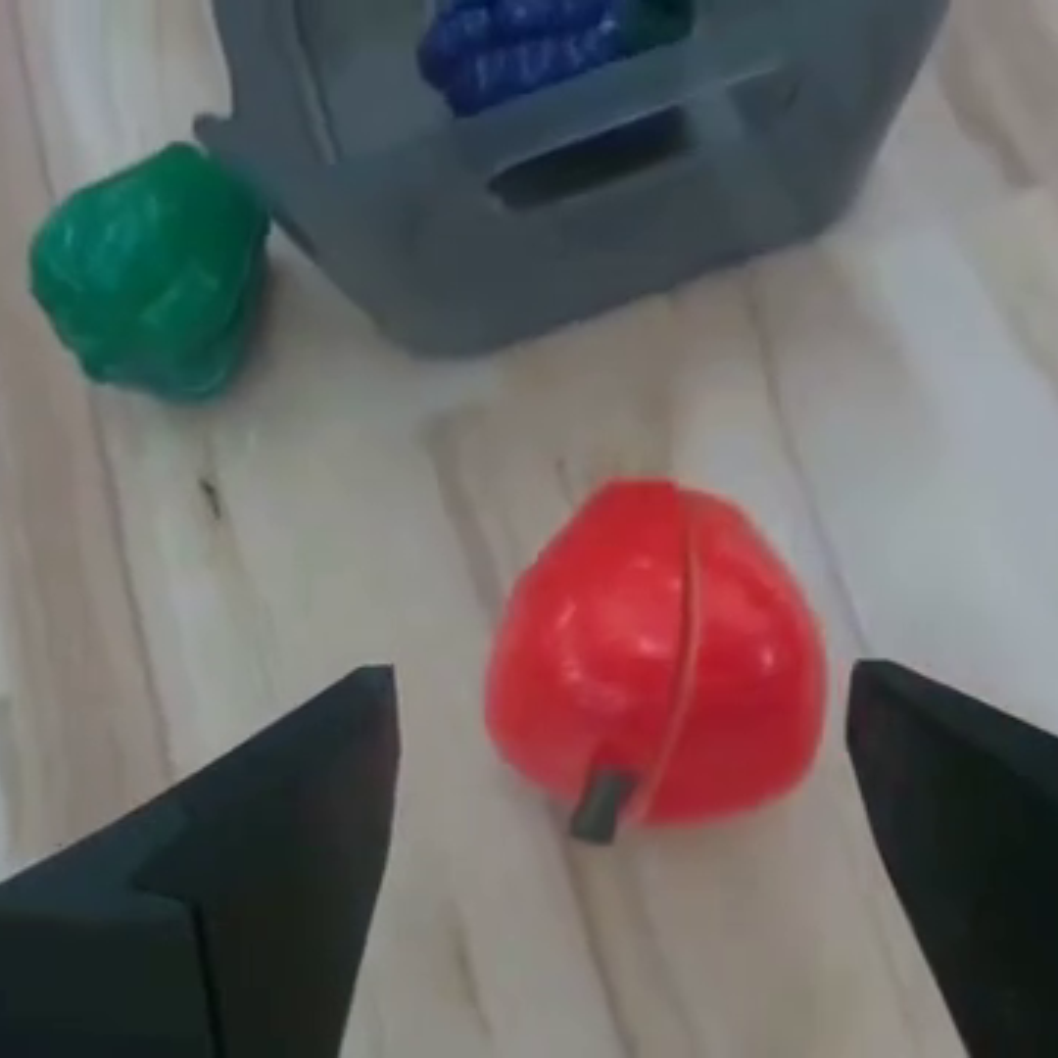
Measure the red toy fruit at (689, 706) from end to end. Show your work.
Real span ≈ 5.6 cm
Opposite edges: (544, 549), (773, 797)
Span in pixels = √((773 - 544)² + (797 - 549)²) = 338 px
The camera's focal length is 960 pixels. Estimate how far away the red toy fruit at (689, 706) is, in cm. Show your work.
Depth = focal length · real span / span in pixels = 960 · 5.6 / 338 = 15.9 cm
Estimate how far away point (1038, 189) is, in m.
0.215
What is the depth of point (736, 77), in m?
0.151
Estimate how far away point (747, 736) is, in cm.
15.1
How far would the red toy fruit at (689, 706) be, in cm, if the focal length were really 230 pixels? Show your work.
Depth = focal length · real span / span in pixels = 230 · 5.6 / 338 = 3.8 cm
